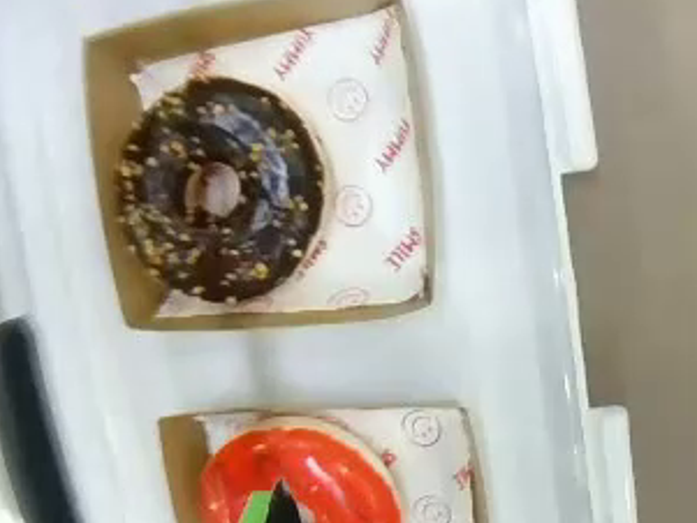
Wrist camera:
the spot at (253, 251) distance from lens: 342 mm
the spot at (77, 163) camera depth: 388 mm
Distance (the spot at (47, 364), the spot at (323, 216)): 171 mm
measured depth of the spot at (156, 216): 345 mm
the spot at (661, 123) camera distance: 324 mm
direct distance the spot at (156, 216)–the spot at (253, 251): 44 mm
